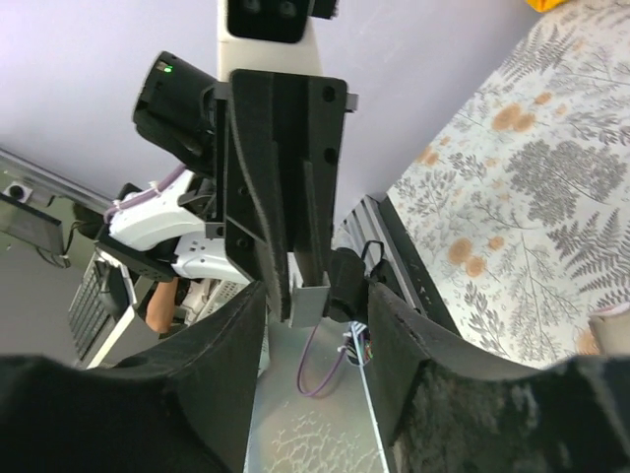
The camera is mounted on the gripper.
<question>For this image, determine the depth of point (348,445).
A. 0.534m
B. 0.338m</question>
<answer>A.</answer>
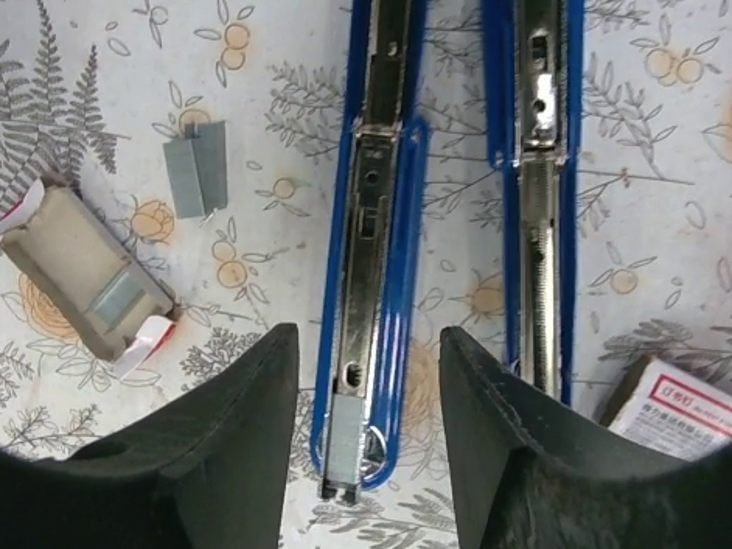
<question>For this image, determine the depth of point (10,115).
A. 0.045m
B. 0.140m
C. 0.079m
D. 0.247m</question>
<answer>D.</answer>
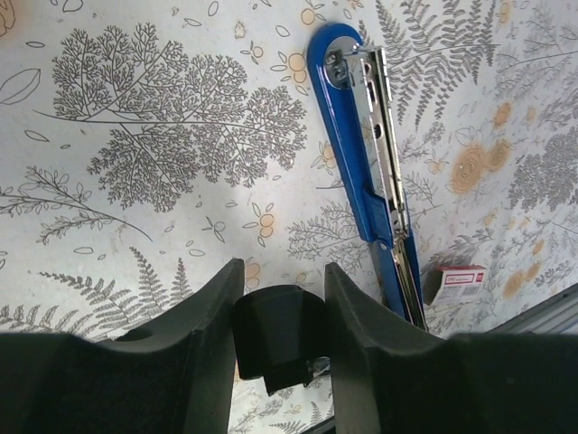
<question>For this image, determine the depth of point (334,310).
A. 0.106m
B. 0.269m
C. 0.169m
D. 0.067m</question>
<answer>A.</answer>
